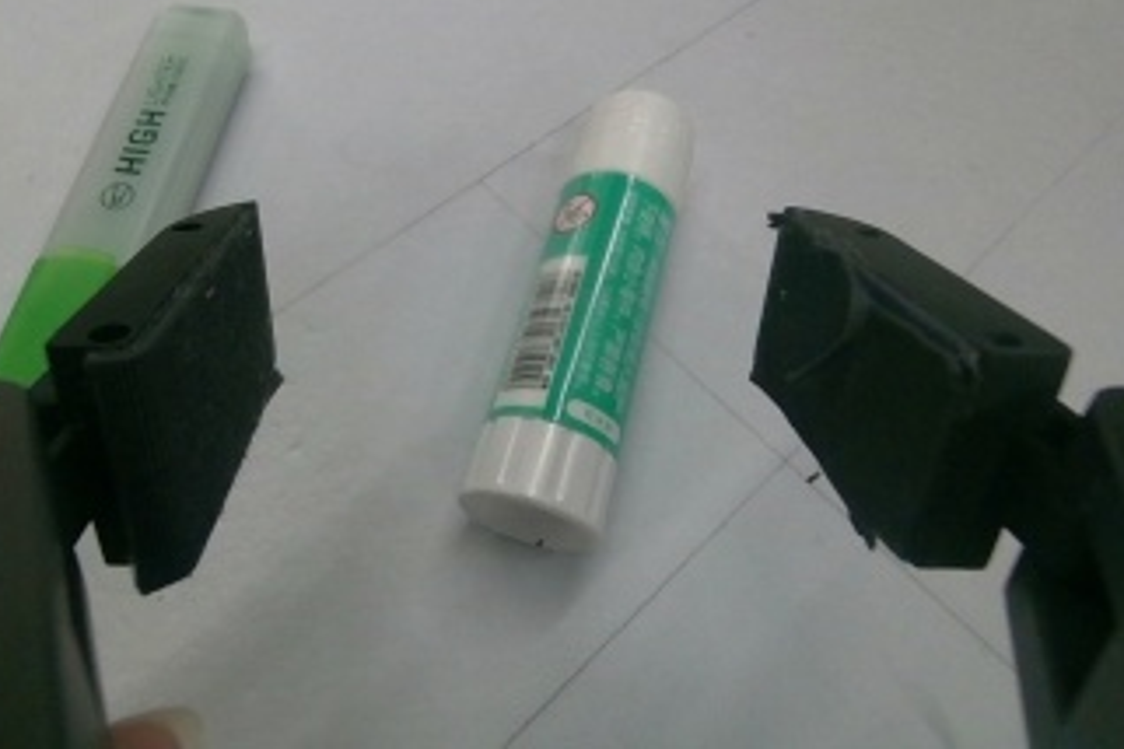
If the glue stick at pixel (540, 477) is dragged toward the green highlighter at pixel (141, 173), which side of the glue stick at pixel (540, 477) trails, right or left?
right

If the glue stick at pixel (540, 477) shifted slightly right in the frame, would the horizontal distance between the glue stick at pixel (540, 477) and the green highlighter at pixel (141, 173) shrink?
no

